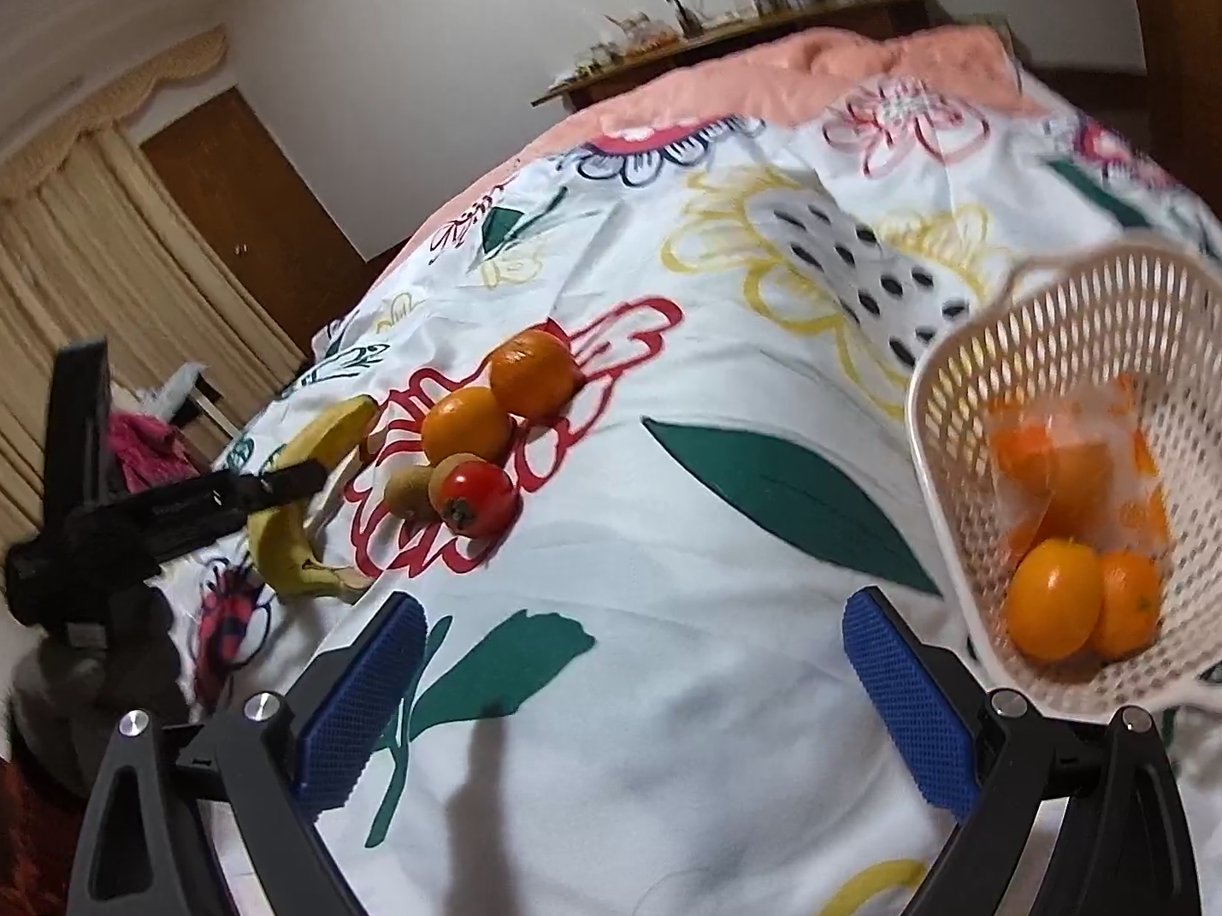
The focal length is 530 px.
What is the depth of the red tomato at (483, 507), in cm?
19.7
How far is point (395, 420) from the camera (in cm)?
26.1
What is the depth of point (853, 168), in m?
0.394
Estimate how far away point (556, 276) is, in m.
0.308
